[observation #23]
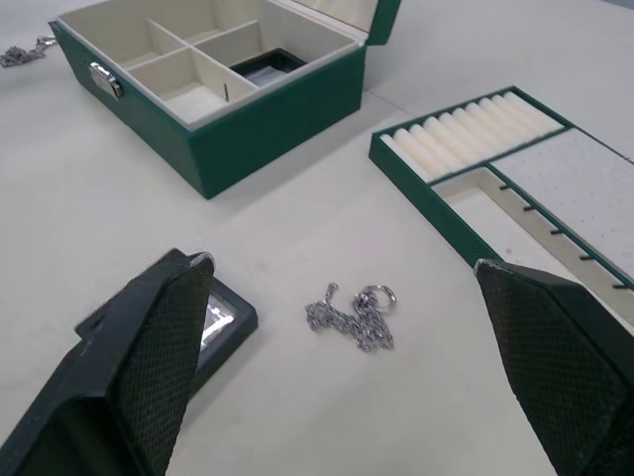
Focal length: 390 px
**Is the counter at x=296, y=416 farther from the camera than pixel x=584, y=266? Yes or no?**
No

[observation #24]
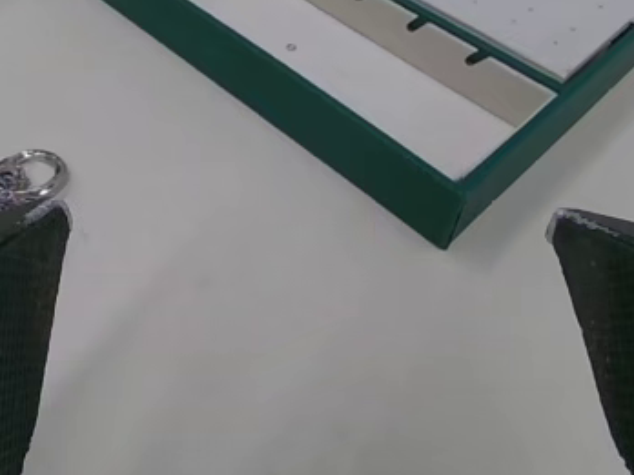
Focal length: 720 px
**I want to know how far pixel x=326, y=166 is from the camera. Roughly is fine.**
About 8 in

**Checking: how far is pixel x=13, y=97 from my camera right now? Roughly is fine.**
About 9 in

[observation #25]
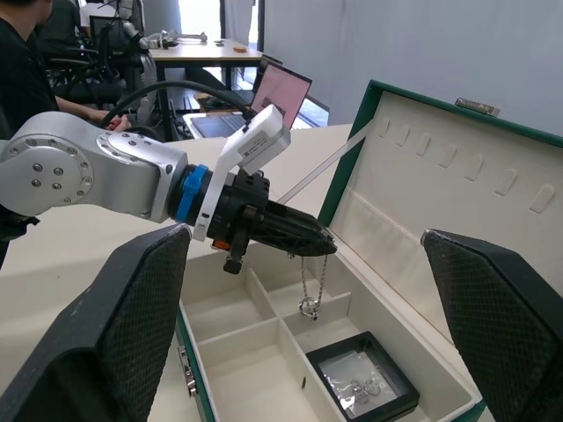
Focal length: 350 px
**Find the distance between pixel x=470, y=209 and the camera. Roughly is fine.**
About 10 in

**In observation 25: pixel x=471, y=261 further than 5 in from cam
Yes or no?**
No

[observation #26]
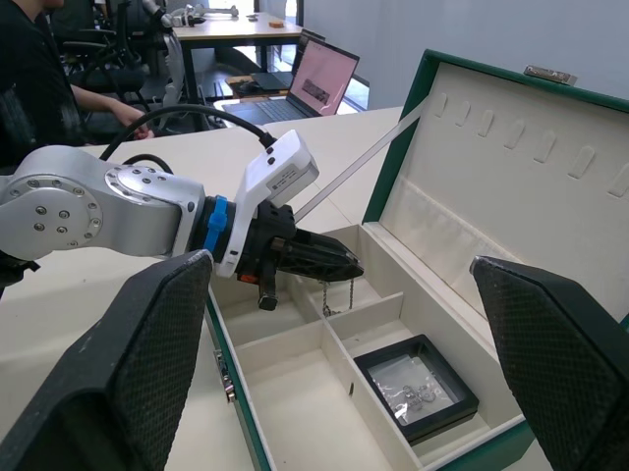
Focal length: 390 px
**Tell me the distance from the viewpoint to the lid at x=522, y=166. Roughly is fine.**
About 10 in

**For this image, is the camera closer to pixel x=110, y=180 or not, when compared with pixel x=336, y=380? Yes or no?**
Yes

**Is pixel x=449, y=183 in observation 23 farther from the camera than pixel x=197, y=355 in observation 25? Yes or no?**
Yes

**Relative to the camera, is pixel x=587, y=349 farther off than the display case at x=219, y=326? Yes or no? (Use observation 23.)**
No

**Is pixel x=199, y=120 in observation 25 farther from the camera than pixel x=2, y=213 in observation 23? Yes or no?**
Yes

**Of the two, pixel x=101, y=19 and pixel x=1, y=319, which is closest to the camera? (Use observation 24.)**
Pixel x=1, y=319

